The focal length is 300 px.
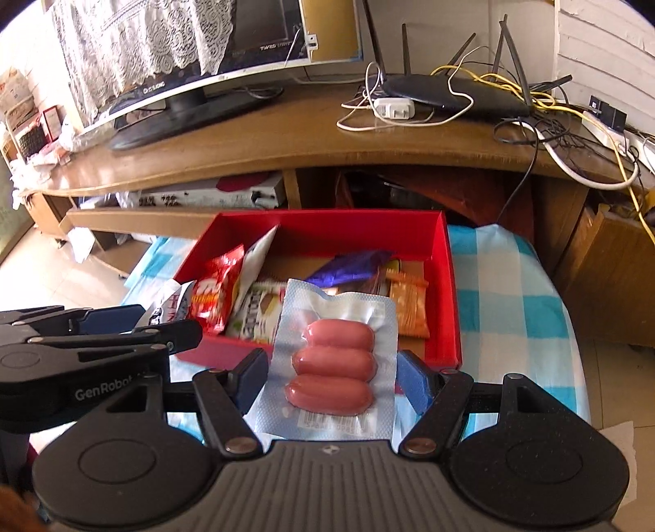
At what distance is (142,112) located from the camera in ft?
2.380

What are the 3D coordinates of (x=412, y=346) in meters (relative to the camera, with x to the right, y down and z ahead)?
(0.081, 0.061, 0.289)

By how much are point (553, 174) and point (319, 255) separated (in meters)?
0.316

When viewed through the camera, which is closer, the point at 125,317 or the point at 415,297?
the point at 125,317

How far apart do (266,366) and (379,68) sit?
526 mm

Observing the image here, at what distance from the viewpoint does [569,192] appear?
0.337 meters

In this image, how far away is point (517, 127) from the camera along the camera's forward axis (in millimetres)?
314

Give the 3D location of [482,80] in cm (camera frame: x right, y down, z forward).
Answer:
(26.2, -35.5, 39.3)

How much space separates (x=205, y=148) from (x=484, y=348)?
0.454 m

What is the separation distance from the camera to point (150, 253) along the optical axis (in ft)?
1.677

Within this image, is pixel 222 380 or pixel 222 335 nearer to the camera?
pixel 222 380

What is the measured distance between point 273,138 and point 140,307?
0.944ft

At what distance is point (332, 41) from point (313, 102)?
0.125 metres

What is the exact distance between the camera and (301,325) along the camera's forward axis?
0.156 m

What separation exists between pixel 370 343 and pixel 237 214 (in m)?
0.292

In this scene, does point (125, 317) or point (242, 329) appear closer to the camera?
point (125, 317)

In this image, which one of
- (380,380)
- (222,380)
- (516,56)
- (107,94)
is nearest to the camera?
(222,380)

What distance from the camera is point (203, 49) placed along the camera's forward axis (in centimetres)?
38.8

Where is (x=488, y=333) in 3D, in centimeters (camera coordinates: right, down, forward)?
(16.5, 5.1, 28.6)

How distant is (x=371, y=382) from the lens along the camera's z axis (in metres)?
0.137

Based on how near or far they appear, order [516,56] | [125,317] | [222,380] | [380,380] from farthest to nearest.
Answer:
1. [516,56]
2. [125,317]
3. [380,380]
4. [222,380]

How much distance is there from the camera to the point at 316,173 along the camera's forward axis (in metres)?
0.416

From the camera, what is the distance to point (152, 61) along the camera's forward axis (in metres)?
0.432
